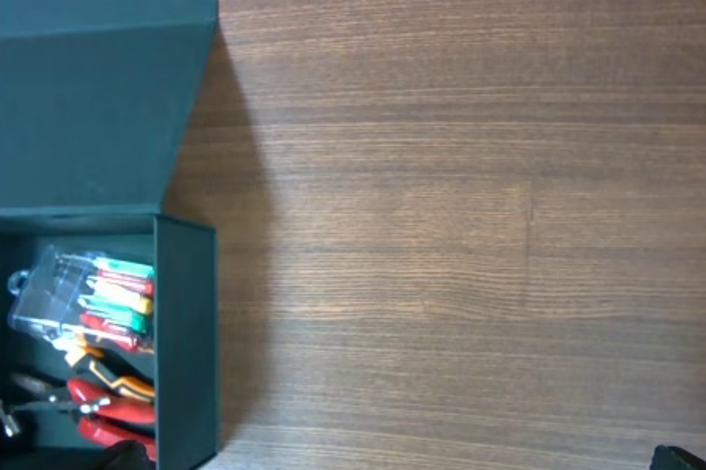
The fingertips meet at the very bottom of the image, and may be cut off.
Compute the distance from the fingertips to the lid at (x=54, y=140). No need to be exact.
approximately 0.38 metres

